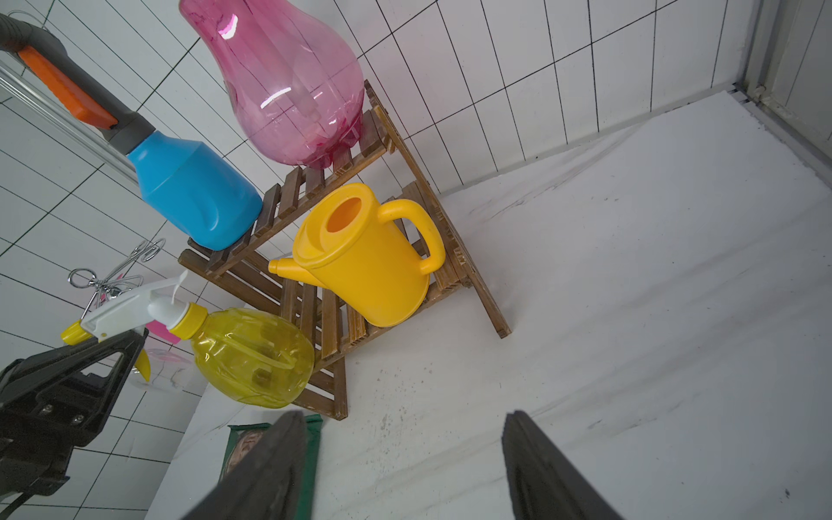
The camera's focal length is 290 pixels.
Would the gripper still be short of the yellow watering can at x=356, y=257 after advancing 100mm in the direction it points? Answer yes or no.

yes

gap between jaw tips and the small yellow spray bottle at x=252, y=351 (millimetres)?

247

how far is the yellow watering can at x=356, y=257 off the gripper centerline, left or right (millimetres)?

left: 43

